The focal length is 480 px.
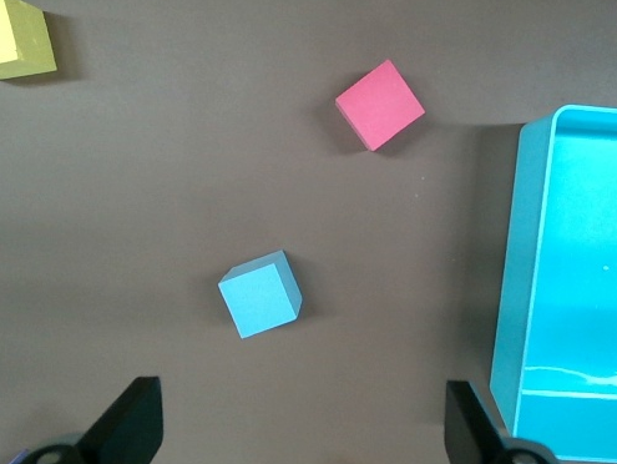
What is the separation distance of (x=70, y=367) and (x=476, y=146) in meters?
0.51

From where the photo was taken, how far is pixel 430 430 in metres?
0.55

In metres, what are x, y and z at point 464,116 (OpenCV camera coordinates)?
(0.161, -0.119, 0.484)

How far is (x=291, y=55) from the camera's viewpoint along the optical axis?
0.48 metres

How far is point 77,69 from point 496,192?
45.2 cm

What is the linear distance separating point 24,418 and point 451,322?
49.7 cm

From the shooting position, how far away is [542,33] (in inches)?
18.27

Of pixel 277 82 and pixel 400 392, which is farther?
pixel 400 392

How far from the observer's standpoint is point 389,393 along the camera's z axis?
0.54m

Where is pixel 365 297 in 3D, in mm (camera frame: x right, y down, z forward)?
(63, 71, 525)

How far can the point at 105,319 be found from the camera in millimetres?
548

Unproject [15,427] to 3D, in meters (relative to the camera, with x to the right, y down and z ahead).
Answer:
(-0.334, 0.223, 0.578)

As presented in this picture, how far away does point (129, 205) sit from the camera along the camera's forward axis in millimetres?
523

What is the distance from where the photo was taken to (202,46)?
48.8 centimetres

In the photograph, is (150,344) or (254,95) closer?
(254,95)

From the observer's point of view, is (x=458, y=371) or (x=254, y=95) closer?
(x=254, y=95)

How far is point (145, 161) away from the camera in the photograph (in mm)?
513

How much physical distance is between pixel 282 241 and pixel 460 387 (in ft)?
1.28

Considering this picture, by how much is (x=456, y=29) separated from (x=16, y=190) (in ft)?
1.60

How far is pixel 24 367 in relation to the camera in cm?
56.4

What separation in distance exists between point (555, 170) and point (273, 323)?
32.9 cm
